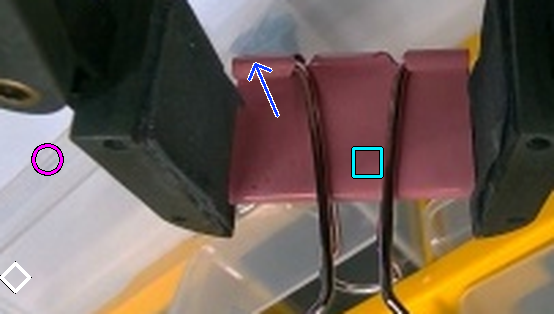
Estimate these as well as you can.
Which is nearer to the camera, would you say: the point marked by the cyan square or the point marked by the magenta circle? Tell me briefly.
The point marked by the cyan square.
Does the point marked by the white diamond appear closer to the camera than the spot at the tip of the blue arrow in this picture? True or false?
False.
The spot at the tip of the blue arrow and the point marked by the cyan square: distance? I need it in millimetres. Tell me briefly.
Around 24 millimetres, point to point.
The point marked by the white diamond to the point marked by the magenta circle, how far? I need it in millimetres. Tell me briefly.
Around 55 millimetres, point to point.
